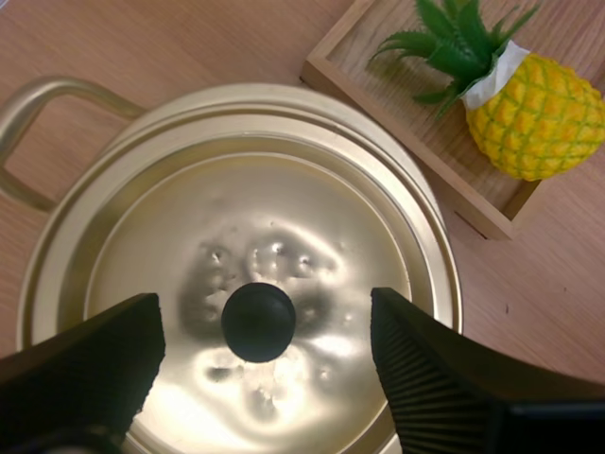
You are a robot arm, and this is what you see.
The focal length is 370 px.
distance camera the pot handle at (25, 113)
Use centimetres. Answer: Approximately 11.9cm
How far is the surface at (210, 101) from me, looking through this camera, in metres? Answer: Approximately 0.144m
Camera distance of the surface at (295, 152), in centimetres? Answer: Approximately 15.0cm
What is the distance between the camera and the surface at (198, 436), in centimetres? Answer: Approximately 14.4cm
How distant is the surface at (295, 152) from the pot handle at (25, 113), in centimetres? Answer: Approximately 9.3cm
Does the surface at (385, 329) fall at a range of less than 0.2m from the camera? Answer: Yes
